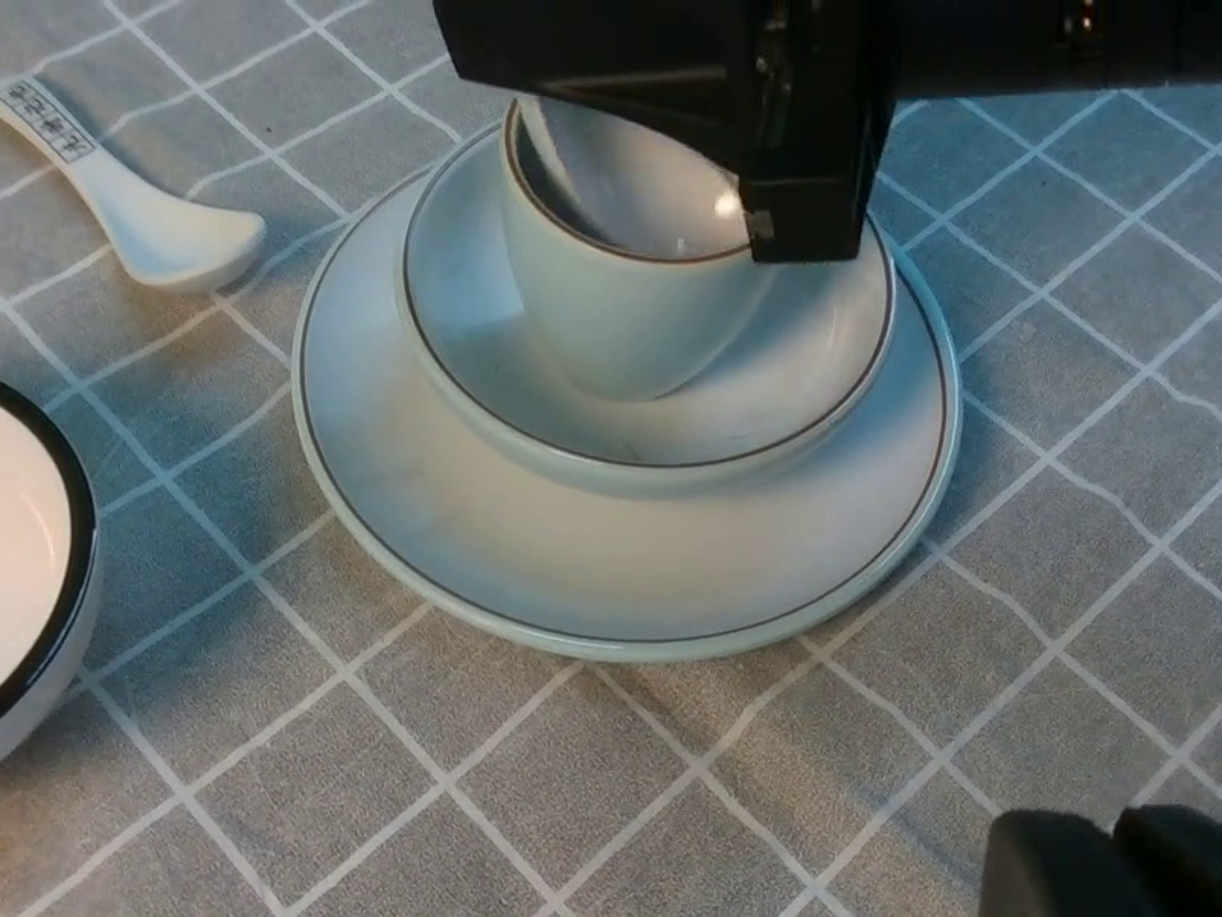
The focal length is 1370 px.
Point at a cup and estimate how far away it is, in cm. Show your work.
Position in the image: (634, 314)
Edge pixels: (504, 220), (720, 351)
Apparent size = sqrt((720 - 504)^2 + (351 - 220)^2) = 253 px
True size: about 6.3 cm
Distance from the camera = focal length * true size / apparent size = 1370 * 6.3 / 253 = 34.1 cm
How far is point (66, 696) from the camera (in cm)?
33.7
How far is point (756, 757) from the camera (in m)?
0.341
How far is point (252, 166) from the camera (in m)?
0.429
